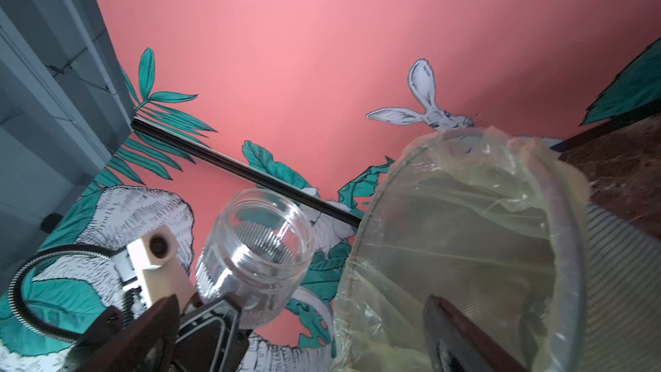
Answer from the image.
1. Tell me how much farther the gripper must advance to line up with the green-tinted bag at pixel column 468, row 244.
Around 20.6 cm.
2. How far do the fingertips need to slide left or right to match up with the green-tinted bag at pixel column 468, row 244?
23.4 cm right.
